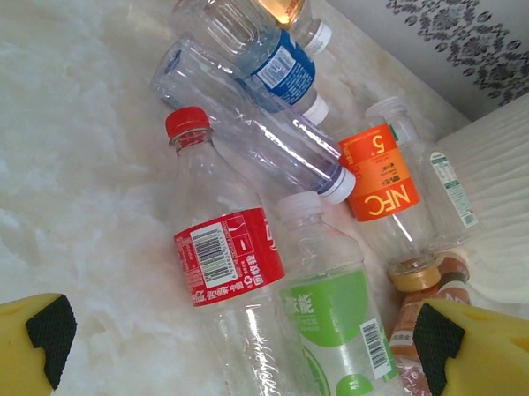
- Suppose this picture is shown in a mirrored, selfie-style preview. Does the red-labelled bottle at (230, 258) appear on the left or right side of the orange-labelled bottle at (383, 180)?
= right
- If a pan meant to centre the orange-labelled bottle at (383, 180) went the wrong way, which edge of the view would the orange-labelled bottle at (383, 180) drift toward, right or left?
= right
